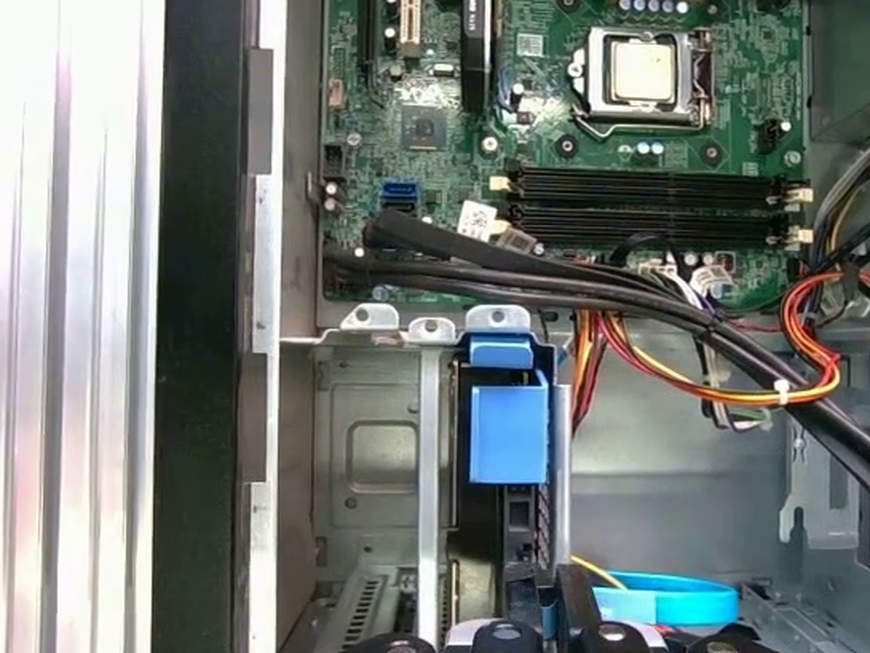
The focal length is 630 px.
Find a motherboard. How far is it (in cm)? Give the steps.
Position in the image: (596, 96)
Endpoints: (323, 127), (802, 127)
Size in pixels = 802 − 323 = 479 px
Actual size ≈ 24.4 cm
Depth = focal length × actual size / size in pixels = 630 × 24.4 / 479 = 32.1 cm
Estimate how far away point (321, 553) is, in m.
0.310
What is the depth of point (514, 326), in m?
0.169
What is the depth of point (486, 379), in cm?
17.2
